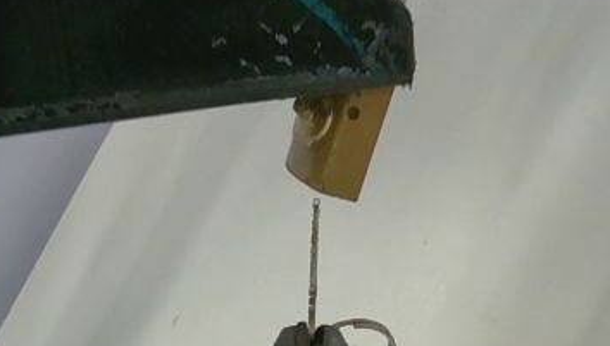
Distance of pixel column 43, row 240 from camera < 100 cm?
yes
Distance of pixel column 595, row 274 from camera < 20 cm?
no
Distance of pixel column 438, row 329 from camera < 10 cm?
no
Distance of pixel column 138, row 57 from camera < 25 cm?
yes
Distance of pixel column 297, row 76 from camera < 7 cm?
no
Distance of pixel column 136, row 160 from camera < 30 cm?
no
